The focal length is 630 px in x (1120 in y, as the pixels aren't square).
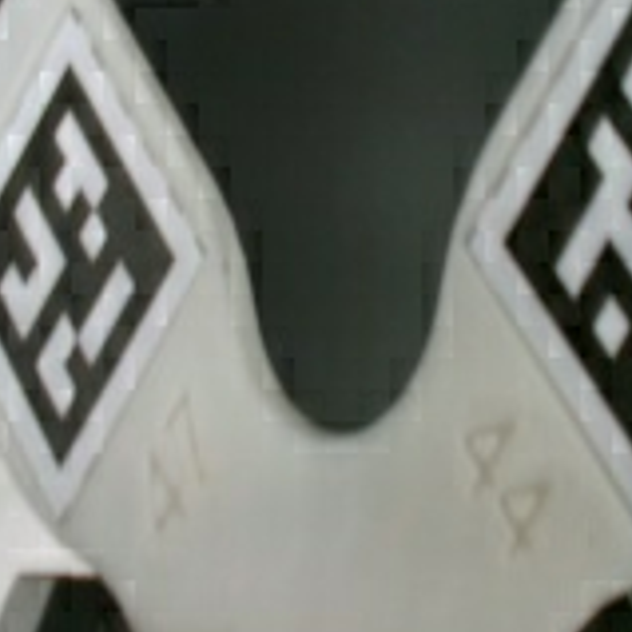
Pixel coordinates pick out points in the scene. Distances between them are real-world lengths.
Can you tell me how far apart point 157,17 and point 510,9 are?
142 mm

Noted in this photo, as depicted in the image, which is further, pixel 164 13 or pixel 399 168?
pixel 399 168

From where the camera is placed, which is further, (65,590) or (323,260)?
(323,260)

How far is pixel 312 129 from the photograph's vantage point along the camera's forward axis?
234 mm

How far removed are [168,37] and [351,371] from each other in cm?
9.4

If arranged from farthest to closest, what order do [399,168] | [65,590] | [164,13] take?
[399,168] → [164,13] → [65,590]

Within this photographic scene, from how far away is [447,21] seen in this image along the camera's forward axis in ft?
0.825

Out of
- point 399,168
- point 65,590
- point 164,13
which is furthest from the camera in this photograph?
point 399,168

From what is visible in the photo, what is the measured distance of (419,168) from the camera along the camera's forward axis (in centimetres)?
24.6

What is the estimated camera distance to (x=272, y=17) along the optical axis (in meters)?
0.230

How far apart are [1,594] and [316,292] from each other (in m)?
0.115

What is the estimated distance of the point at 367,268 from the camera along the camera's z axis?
9.36 inches

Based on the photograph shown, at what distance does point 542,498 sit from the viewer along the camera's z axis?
0.222 ft

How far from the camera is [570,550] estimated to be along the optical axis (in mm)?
68

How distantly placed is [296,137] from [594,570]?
0.577ft

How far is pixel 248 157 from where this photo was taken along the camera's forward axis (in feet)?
0.736

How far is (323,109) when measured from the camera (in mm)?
235

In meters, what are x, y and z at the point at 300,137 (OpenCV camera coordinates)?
(-0.006, -0.037, 0.232)

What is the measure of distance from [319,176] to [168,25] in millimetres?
62

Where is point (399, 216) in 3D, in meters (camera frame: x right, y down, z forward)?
(0.032, -0.022, 0.243)

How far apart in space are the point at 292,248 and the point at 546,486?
0.165 metres

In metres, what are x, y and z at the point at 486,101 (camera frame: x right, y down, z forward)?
(0.069, -0.049, 0.254)

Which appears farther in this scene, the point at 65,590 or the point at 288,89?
the point at 288,89
